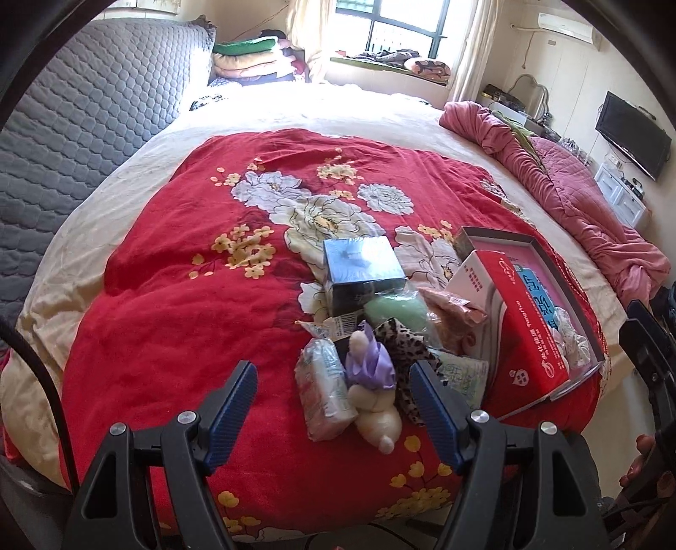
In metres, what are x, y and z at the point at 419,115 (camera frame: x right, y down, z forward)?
(0.434, -0.934, 1.056)

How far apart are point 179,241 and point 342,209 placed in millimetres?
259

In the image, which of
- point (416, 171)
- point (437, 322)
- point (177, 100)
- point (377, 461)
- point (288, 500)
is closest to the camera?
point (288, 500)

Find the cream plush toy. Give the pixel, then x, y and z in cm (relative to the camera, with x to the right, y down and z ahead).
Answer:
(376, 412), at (3.2, 9.1, 18.7)

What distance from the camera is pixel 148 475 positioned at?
0.06 metres

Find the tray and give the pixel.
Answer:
(544, 249)

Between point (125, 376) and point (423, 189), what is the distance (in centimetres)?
60.6

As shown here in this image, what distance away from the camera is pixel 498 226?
0.47 meters

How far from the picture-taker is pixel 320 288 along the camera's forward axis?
327 millimetres

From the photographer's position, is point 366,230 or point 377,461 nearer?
point 377,461

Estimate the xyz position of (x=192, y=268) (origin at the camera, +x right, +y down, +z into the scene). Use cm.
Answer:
(-19.1, -3.7, 30.6)

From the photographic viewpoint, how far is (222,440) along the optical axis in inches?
2.78

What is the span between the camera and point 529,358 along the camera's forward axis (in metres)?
0.18

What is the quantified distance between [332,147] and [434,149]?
39.9cm

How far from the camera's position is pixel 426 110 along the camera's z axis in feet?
3.99

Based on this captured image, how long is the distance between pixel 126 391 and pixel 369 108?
1285 mm

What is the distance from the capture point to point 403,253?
35.9 centimetres

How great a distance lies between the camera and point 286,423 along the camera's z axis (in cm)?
21.0

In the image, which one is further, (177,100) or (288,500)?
(177,100)
